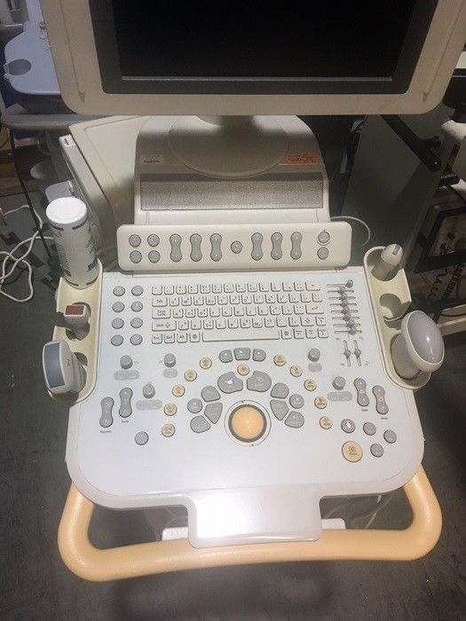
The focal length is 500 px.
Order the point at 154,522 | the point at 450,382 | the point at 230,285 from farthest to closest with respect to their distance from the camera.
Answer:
the point at 450,382
the point at 154,522
the point at 230,285

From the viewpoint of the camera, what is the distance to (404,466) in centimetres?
59

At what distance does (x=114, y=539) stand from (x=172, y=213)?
771mm

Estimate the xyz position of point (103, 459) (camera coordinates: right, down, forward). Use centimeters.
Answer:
(-15, 17, 57)

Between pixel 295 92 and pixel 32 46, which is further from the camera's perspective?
pixel 32 46

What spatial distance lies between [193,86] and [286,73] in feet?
0.37

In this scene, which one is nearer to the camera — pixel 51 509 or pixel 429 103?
pixel 429 103

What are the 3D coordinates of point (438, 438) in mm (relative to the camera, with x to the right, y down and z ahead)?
(522, 325, 1258)

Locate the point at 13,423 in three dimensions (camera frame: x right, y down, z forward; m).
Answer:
(-0.55, 0.28, 1.24)

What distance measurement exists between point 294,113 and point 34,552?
1031mm

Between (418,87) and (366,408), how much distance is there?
403 mm

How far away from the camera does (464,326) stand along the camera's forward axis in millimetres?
1340

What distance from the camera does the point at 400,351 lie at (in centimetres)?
64

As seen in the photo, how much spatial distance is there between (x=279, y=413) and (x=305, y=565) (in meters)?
0.65

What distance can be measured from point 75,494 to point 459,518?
0.95 metres

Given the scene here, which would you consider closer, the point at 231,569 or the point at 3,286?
the point at 231,569

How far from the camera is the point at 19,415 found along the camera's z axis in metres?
1.25

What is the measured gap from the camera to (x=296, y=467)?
580 millimetres

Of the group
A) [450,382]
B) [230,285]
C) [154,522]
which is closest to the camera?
[230,285]

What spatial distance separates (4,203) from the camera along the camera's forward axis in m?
1.68

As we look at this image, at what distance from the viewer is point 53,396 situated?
1.97 ft

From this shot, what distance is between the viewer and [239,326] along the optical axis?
0.67 m

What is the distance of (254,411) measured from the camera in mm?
605
